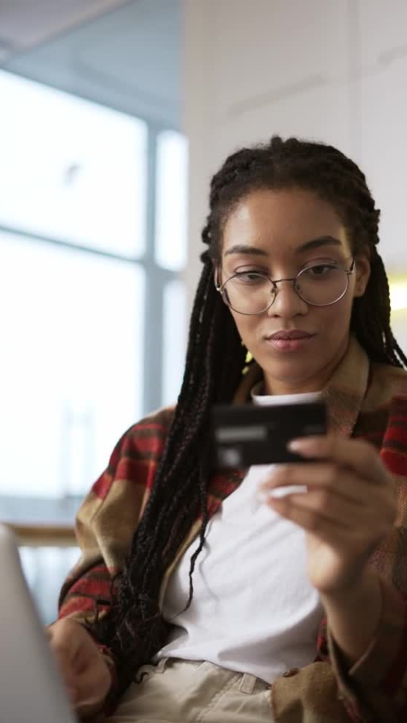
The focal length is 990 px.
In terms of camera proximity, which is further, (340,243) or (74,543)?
(74,543)

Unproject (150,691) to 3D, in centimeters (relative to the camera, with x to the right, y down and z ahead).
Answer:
(-6, 37, 110)

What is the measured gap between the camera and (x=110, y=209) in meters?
4.66

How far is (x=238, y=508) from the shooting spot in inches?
46.4

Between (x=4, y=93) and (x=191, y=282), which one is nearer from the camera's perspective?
(x=191, y=282)

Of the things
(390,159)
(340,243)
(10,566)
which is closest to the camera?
(10,566)

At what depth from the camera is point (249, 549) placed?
1.12 metres

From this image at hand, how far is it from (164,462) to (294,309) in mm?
290

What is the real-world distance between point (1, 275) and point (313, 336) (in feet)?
11.0

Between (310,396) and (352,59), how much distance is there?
6.05 feet

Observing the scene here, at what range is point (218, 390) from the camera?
135cm

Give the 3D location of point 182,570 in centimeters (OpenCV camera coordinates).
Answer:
(-2, 25, 118)

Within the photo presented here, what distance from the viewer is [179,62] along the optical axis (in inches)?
168

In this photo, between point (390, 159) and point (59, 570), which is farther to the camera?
point (59, 570)

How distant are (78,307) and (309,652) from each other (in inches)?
139

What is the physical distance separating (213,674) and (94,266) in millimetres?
3621

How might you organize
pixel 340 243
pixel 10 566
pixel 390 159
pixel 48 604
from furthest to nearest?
pixel 48 604
pixel 390 159
pixel 340 243
pixel 10 566

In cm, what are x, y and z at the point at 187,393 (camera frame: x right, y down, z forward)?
(-2, 4, 136)

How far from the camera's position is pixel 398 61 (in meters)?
2.67

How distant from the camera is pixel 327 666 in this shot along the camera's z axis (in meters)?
0.95

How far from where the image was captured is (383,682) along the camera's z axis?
0.84m

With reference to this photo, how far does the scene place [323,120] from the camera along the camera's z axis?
112 inches

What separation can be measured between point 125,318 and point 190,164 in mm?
1560
